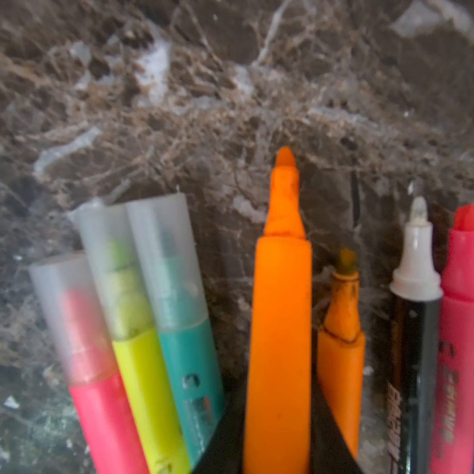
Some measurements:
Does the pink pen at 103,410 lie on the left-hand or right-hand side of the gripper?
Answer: Left, judging by the image.
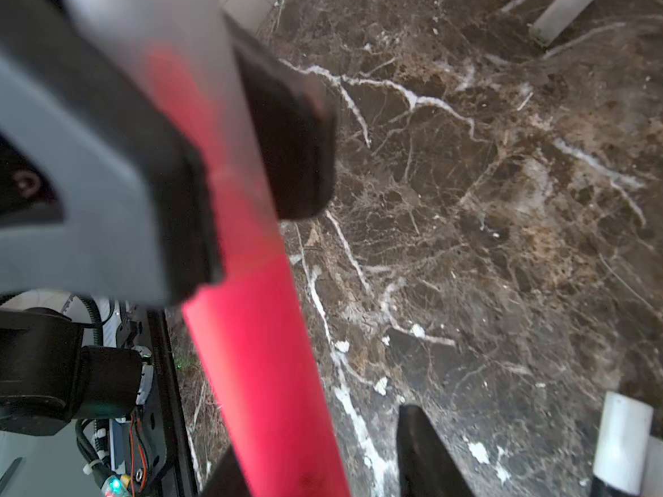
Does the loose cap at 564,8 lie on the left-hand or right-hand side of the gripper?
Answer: Right, judging by the image.
